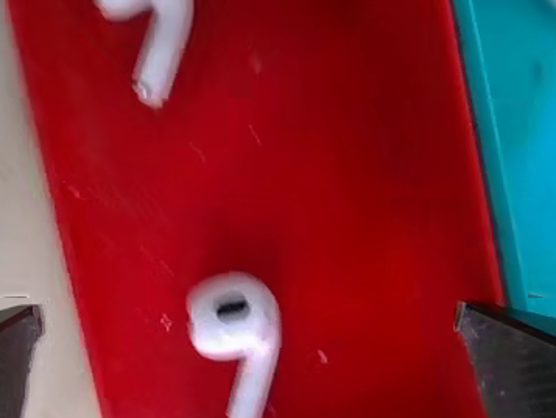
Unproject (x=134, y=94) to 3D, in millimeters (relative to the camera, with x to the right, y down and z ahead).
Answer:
(-33, -26, 139)

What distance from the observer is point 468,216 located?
11.7 centimetres

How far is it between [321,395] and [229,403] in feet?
0.071

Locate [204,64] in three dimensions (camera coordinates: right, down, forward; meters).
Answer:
(-0.017, -0.033, 0.142)

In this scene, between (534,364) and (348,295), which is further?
(348,295)

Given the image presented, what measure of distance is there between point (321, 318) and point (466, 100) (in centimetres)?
5.8

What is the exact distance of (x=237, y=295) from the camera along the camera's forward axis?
131 mm

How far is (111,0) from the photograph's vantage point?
0.126 metres

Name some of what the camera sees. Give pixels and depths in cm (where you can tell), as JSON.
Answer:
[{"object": "red tray", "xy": [354, 133]}, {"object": "earbud", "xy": [237, 331], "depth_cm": 12.5}]

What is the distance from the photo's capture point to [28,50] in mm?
136

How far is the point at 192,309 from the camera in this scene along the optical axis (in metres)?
0.132

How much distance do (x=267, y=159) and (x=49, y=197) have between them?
0.052 metres

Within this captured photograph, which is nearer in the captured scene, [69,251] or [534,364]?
[534,364]

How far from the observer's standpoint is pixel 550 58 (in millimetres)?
150

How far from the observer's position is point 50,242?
14.0 centimetres

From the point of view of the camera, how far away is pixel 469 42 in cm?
11.9

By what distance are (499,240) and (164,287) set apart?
0.071m
